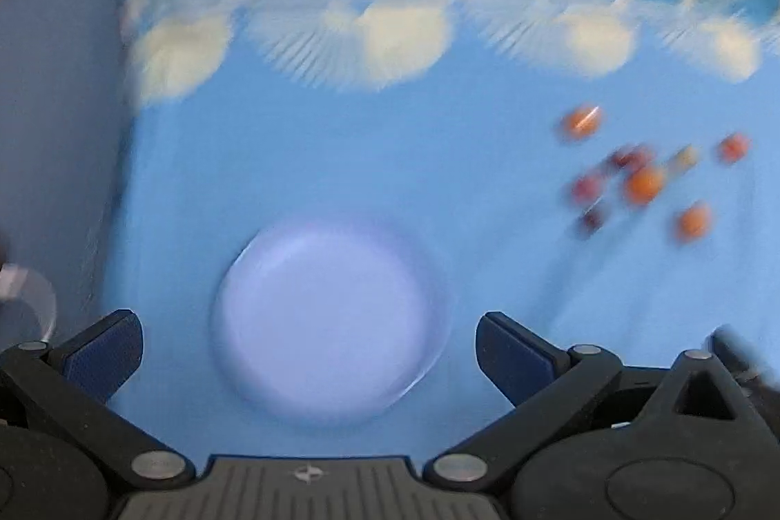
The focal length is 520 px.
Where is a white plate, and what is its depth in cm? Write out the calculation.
Location: (332, 324)
Endpoints: (235, 259), (418, 381)
Span in the image = sqrt((418 - 235)^2 + (381 - 259)^2) = 220 px
Real span ≈ 20.0 cm
Distance from the camera = focal length * real span / span in the image = 520 * 20.0 / 220 = 47.3 cm
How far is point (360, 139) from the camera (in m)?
0.580
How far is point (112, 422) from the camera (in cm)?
6.9
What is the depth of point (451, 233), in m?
0.511
